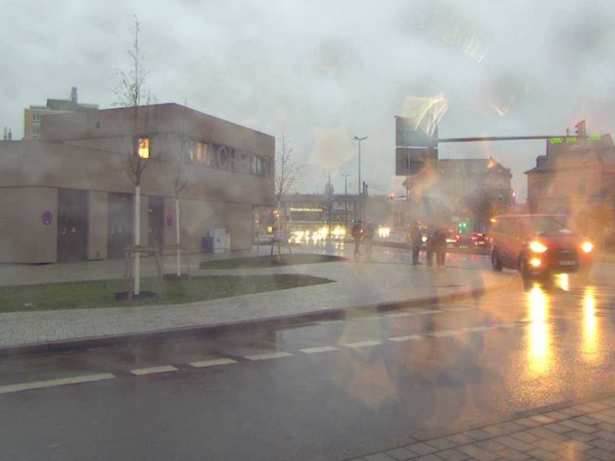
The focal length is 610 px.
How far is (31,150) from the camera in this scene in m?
22.2

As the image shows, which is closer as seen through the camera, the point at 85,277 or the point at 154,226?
the point at 85,277

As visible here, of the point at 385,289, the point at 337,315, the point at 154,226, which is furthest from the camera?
the point at 154,226

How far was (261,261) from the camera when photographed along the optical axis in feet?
82.4

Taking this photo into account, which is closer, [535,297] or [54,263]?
[535,297]

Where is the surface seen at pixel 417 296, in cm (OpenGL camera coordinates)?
(215, -125, -1230)

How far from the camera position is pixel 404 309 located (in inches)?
424

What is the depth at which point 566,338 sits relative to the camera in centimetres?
1894

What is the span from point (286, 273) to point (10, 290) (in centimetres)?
779

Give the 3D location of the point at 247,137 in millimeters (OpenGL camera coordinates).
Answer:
(-3938, 5772, -38814)

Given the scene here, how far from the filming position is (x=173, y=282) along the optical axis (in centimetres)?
1657

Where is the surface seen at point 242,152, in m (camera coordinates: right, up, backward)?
(-4.17, 4.79, -38.56)

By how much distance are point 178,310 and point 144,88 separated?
5635mm

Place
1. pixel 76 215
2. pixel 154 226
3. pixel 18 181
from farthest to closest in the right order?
1. pixel 154 226
2. pixel 76 215
3. pixel 18 181

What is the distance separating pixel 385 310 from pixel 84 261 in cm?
1533

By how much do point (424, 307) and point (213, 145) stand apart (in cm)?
2604

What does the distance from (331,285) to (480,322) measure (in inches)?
207

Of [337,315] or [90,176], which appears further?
[90,176]

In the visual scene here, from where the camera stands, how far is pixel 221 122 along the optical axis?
3574cm

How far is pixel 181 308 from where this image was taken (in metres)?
10.2

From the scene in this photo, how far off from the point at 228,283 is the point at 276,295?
367 centimetres

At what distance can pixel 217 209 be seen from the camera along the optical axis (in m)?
35.4

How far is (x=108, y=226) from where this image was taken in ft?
87.9
